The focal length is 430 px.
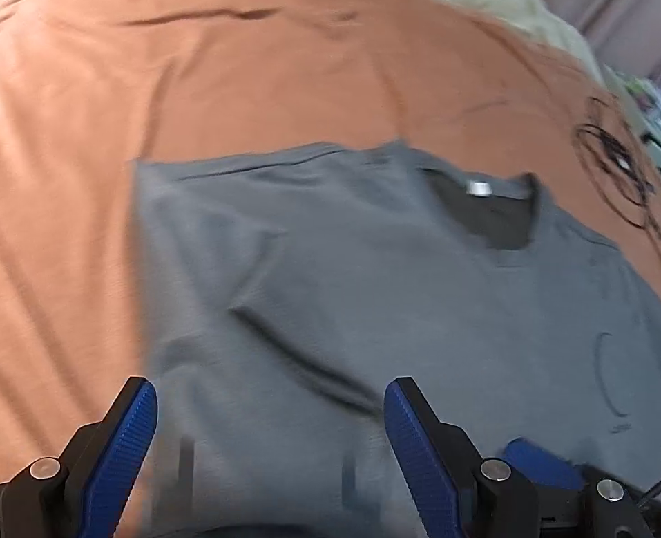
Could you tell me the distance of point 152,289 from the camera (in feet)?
0.695

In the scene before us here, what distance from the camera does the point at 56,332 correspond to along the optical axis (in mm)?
183

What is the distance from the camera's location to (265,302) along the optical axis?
233 mm

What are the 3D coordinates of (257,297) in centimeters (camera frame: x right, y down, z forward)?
(-4.0, 1.6, 23.2)

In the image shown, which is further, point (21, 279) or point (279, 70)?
point (279, 70)

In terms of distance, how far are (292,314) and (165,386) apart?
0.265ft

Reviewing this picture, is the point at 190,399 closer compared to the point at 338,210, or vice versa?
the point at 190,399

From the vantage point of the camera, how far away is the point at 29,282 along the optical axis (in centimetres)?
18.7

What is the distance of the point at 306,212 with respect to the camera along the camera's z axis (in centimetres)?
27.8

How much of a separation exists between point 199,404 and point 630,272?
20.21 inches

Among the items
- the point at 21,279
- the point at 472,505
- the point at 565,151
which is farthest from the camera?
the point at 565,151

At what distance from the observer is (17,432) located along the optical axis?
150mm

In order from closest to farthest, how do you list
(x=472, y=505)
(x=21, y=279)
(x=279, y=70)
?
(x=472, y=505), (x=21, y=279), (x=279, y=70)

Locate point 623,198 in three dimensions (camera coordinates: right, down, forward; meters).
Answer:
(0.473, -0.109, 0.555)

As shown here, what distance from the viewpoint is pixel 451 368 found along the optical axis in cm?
26.6

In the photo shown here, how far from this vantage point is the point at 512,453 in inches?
9.82

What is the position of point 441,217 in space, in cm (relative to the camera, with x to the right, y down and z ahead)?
(9.0, -4.1, 33.2)

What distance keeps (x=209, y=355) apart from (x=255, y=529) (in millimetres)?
90

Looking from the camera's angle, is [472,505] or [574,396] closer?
[472,505]

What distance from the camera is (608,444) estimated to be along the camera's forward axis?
298 millimetres

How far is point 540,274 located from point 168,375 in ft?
1.052

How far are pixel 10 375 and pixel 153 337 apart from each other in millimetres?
79

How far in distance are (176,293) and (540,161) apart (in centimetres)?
45.1
